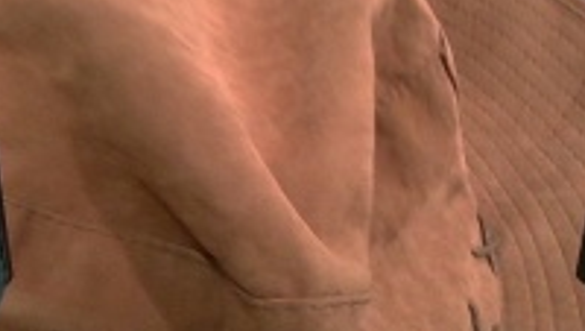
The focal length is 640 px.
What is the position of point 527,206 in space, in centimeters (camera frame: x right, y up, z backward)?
(8.4, -1.4, -24.0)

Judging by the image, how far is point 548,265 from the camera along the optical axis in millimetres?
223

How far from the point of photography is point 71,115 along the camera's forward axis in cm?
11.4

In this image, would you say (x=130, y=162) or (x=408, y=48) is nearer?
(x=130, y=162)

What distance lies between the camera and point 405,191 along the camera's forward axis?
0.177 metres

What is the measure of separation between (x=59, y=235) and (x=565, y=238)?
0.178 meters

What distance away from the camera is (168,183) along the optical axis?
0.107 metres

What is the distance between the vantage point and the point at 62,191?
11.7cm

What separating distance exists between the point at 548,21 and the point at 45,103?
0.221 m

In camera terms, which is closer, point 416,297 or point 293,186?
point 293,186

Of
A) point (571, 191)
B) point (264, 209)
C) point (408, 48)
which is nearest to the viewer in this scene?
point (264, 209)

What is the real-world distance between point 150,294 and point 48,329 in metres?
0.021

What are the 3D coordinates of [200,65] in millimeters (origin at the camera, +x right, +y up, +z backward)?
(-17, 18, -113)

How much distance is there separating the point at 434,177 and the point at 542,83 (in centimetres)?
10.6

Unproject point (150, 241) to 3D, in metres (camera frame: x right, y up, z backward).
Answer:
(-0.026, -0.014, -0.115)

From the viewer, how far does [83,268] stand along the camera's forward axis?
0.116 metres

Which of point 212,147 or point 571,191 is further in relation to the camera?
point 571,191

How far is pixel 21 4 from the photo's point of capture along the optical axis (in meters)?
0.111

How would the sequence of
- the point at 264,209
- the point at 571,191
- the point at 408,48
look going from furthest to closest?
the point at 571,191, the point at 408,48, the point at 264,209

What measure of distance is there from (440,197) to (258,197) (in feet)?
0.304

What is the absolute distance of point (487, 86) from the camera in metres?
0.269

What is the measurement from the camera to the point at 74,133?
0.115 meters

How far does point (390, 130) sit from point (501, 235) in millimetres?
83
